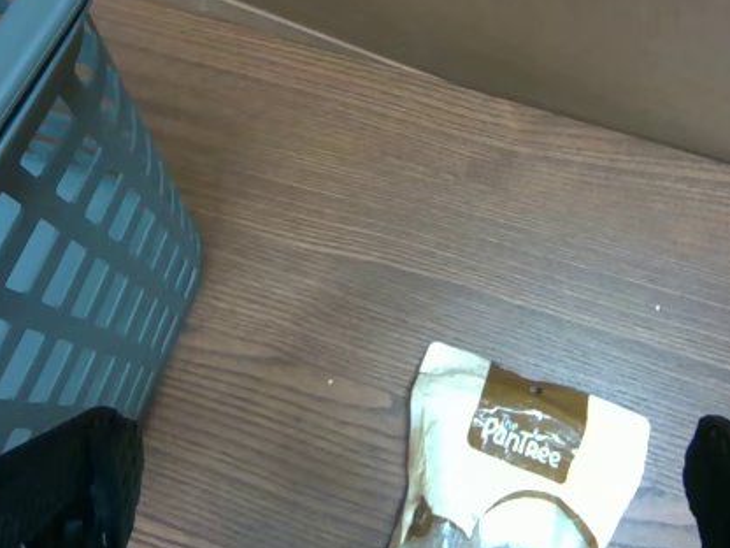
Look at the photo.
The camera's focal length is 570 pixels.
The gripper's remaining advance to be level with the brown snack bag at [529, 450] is 192 millimetres.
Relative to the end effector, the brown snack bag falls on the right.
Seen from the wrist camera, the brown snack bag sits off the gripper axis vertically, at 203 millimetres down.
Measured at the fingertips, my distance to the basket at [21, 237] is 160 millimetres.
